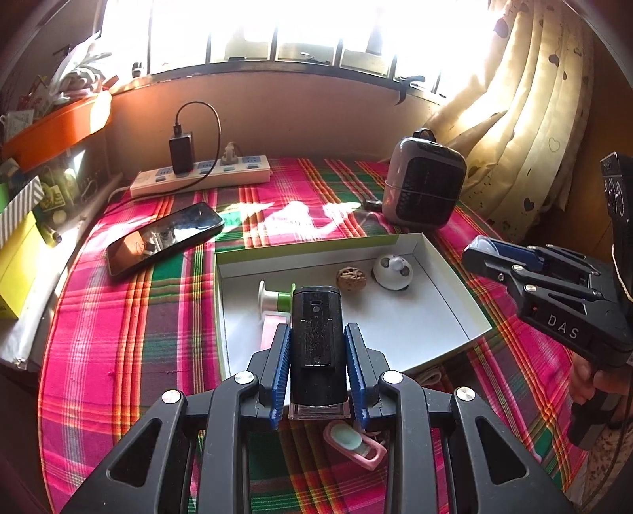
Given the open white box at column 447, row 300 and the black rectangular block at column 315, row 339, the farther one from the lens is the open white box.
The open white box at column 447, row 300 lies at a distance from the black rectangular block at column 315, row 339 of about 20.7 centimeters.
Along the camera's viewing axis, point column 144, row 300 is 20.2 centimeters out.
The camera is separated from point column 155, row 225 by 26.8 centimeters.
